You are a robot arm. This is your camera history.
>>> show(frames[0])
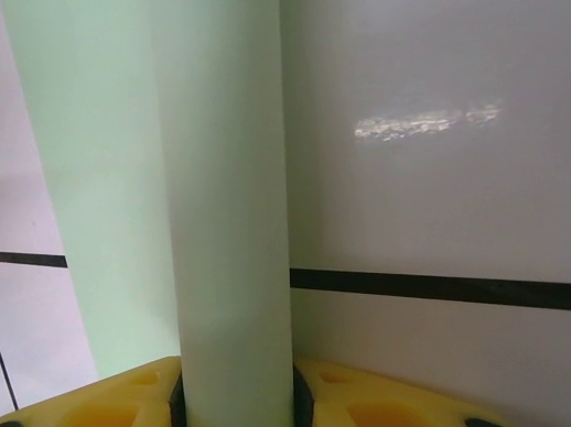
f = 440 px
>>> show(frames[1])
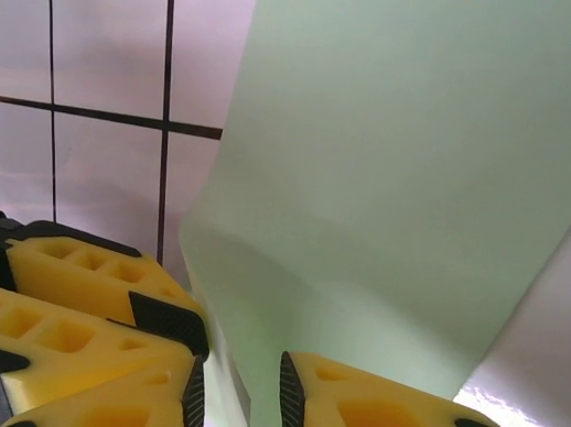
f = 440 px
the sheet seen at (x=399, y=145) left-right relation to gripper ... Right
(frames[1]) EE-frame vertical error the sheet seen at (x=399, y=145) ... 0.04 m up
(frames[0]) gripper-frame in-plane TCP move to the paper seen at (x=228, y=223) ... 0.00 m left, 0.04 m up
